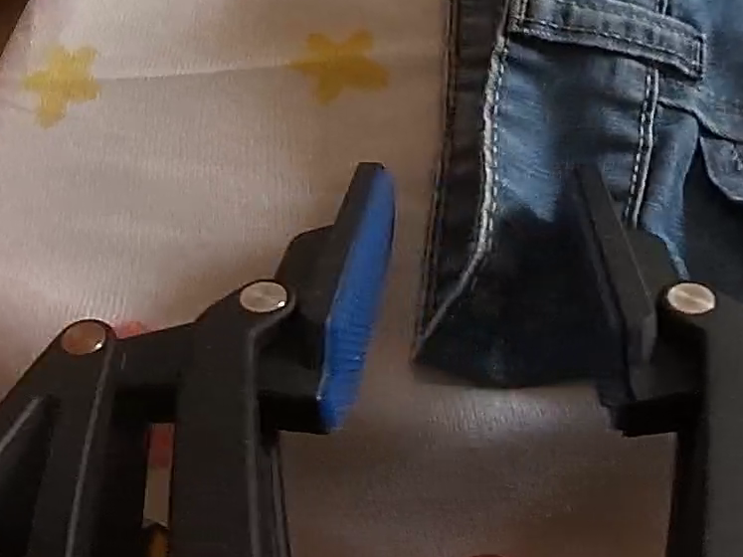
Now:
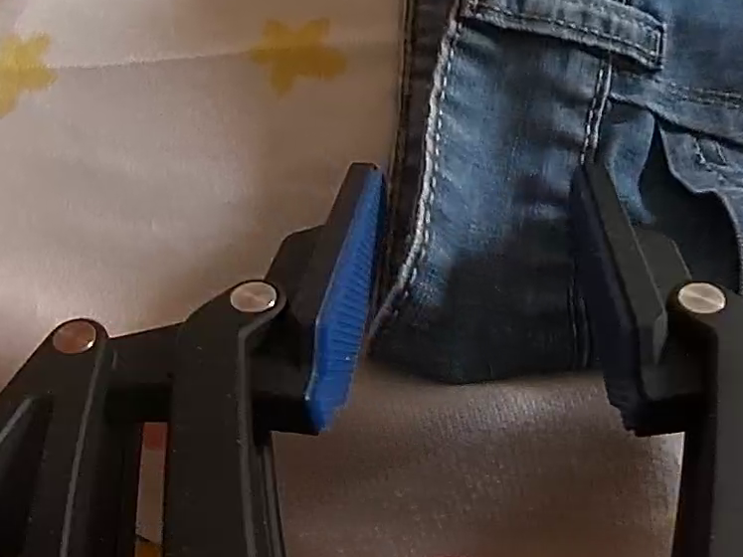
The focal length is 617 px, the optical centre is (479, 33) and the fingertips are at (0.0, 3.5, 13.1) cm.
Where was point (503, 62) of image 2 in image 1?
[552, 74]
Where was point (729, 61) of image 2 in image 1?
out of view
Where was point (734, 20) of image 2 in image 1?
out of view
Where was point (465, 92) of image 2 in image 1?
[517, 104]
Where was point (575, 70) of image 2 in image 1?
[623, 77]
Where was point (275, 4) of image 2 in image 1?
[319, 17]
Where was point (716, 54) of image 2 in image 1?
out of view
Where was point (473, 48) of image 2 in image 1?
[523, 62]
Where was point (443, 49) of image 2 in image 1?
[492, 64]
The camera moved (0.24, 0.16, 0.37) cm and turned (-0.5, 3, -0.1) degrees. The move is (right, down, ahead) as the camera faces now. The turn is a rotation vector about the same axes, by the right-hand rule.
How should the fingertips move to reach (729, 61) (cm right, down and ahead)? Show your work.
Match in image 1: out of view, so can't triangulate
Depth by eye: about 15.0 cm
Right of the camera: about 6.5 cm
Down from the camera: about 0.7 cm
From the fingertips = (right, down, depth) - fingertips = (6.5, 0.7, 15.0) - (0.0, 3.5, 13.1) = (6.5, -2.8, 1.9) cm
Is that point where the fingertips would close? no
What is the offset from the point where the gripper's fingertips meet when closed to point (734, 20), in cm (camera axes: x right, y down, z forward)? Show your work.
Match in image 1: out of view, so can't triangulate
Depth by eye: about 15.9 cm
Right of the camera: about 7.0 cm
Down from the camera: about -0.4 cm
From the fingertips = (right, down, depth) - fingertips = (7.0, -0.4, 15.9) - (0.0, 3.5, 13.1) = (7.0, -3.9, 2.8) cm
Is that point where the fingertips would close? no
